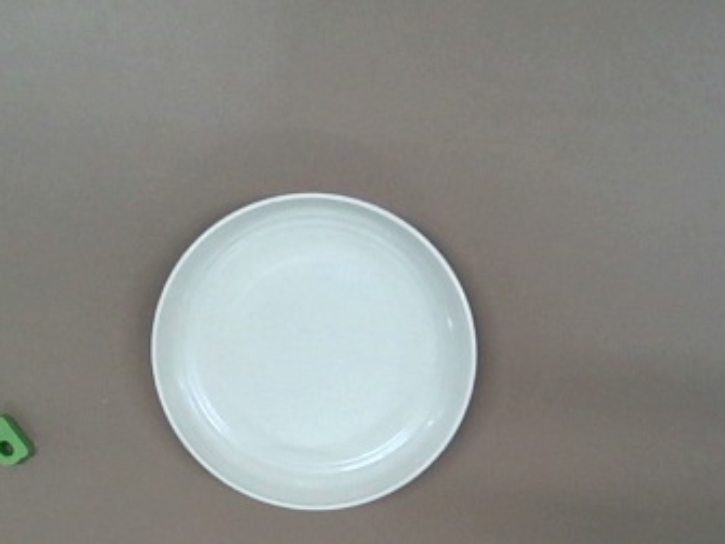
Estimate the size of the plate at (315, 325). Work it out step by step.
Physical size: about 19.7 cm
Opposite edges: (153, 351), (474, 351)
Apparent size = 474 - 153 = 321 px
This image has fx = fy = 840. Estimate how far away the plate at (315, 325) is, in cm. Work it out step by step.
Distance = focal length * physical size / apparent size = 840 * 19.7 / 321 = 51.6 cm
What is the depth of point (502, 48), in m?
0.48
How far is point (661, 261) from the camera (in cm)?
50.7
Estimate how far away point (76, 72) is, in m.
0.50
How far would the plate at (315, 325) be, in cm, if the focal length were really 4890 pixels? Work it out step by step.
Distance = focal length * physical size / apparent size = 4890 * 19.7 / 321 = 300.1 cm
